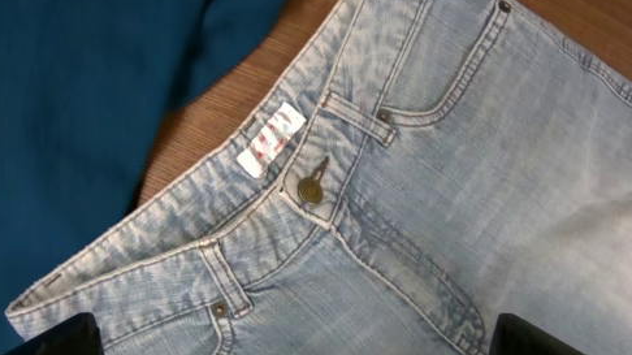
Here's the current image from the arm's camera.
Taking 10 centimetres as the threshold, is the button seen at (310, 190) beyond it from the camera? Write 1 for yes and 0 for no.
1

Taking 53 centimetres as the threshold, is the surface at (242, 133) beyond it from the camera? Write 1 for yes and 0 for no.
0

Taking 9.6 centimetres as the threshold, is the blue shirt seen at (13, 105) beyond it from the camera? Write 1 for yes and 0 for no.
1

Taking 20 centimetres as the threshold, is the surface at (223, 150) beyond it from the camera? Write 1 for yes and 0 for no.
1

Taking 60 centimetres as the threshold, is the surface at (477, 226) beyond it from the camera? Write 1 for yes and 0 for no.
0

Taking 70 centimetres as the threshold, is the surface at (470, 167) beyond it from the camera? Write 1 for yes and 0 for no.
0

